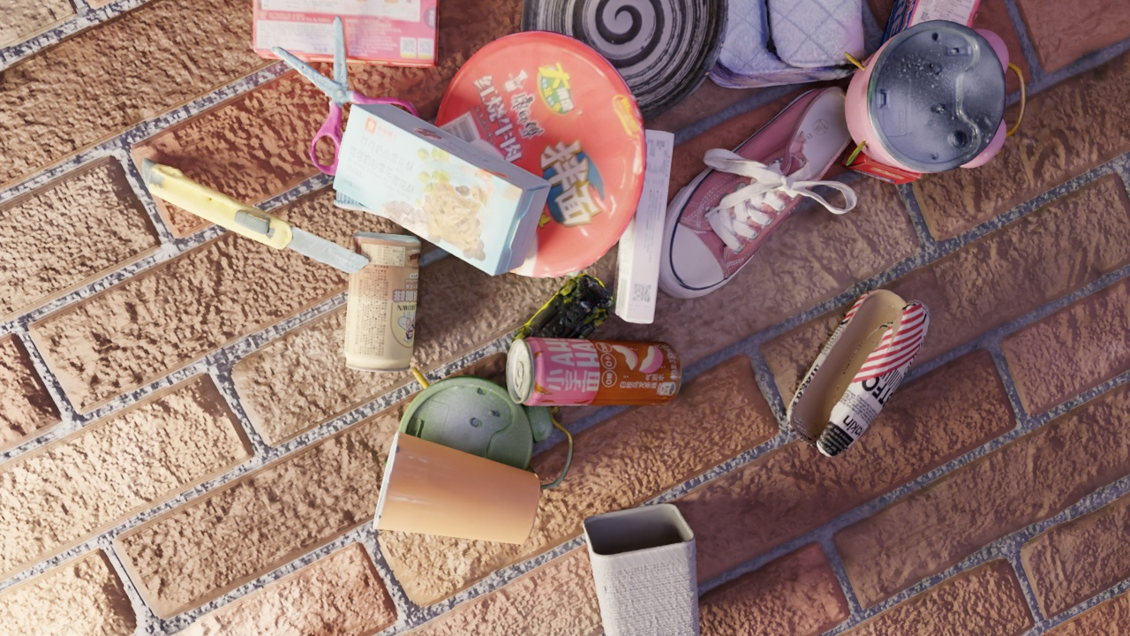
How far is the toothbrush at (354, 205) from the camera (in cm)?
71.4
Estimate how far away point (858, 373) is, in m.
0.717
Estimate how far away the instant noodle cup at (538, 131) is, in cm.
66.8
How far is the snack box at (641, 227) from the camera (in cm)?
69.9
